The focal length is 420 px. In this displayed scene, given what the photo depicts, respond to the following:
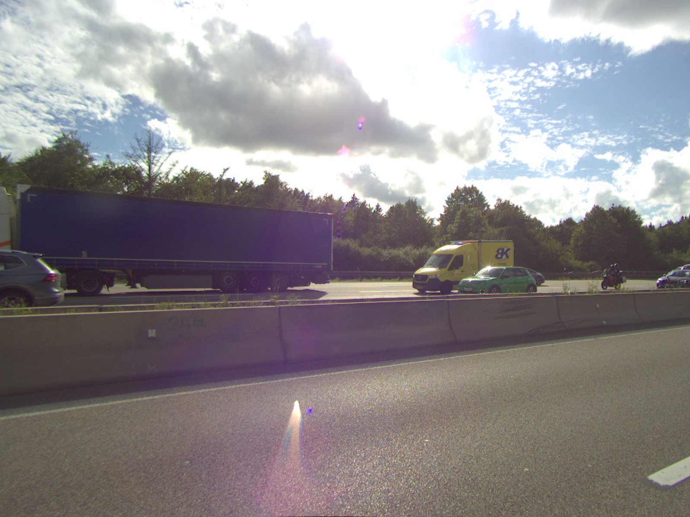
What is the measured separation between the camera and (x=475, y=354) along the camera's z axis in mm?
6983

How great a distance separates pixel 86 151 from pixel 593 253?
69.0 meters

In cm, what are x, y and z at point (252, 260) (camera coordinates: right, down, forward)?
(-446, 7, 2025)

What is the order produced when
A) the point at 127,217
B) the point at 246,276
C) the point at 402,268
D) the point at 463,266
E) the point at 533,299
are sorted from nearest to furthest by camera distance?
the point at 533,299, the point at 127,217, the point at 246,276, the point at 463,266, the point at 402,268

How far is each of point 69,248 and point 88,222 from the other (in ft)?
3.89

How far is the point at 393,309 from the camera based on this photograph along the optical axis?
298 inches

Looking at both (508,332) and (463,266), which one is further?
(463,266)

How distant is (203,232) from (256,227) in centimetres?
258

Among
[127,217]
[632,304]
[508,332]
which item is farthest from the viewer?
[127,217]

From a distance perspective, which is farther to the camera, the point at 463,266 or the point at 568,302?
the point at 463,266

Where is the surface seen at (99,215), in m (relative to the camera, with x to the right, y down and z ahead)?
(-9.86, -1.66, 16.75)

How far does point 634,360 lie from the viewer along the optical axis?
6.75 meters

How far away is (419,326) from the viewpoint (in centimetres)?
778

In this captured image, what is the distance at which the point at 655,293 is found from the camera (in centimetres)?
1279

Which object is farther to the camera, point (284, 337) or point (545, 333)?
point (545, 333)

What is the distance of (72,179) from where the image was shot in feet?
148

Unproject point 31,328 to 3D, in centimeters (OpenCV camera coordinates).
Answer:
(-360, 77, 474)

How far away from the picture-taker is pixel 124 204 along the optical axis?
1722 cm

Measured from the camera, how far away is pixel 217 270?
19.9 meters

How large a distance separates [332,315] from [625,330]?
711 centimetres

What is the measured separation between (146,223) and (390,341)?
14.2 m

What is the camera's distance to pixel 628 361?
6744 mm

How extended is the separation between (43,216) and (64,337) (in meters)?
13.8
